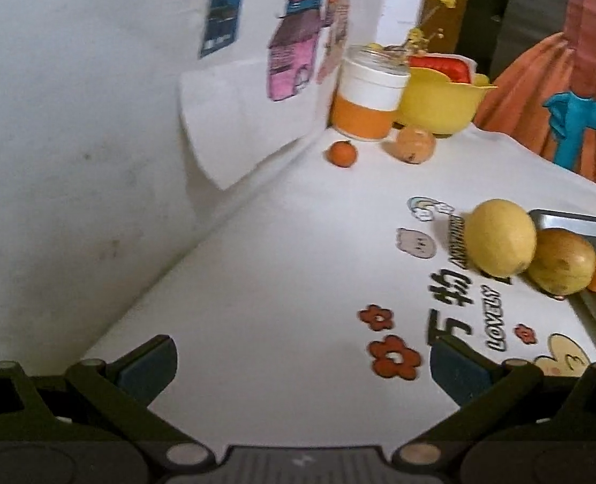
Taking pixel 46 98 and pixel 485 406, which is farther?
pixel 46 98

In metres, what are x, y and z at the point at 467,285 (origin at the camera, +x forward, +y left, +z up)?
(0.265, -0.121, -0.031)

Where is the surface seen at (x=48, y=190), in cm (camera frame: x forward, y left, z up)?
(12.4, 9.1, 1.9)

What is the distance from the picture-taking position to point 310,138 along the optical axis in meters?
0.42

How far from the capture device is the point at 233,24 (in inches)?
7.74

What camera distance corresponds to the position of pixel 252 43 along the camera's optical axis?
22.3 centimetres

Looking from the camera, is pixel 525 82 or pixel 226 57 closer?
pixel 226 57

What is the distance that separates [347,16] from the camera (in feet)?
1.31

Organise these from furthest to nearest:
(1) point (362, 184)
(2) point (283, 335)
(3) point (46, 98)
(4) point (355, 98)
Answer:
(4) point (355, 98)
(1) point (362, 184)
(2) point (283, 335)
(3) point (46, 98)

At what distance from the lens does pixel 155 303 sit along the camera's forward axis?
0.20 meters

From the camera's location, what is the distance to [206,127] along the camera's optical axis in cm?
20.3

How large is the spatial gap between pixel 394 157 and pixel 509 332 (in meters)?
0.27

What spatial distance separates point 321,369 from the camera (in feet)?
0.61

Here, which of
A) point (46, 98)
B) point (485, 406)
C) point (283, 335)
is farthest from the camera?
point (283, 335)

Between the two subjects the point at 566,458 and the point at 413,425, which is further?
the point at 413,425

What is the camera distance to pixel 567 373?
0.20 m

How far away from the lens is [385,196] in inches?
14.09

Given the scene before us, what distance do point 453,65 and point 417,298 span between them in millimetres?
397

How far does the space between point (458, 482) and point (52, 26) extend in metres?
0.16

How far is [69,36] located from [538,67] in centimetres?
95.7

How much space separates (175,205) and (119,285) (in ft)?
0.18

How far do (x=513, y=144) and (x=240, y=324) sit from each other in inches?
24.59

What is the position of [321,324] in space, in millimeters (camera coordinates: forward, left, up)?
(211, -13, -44)
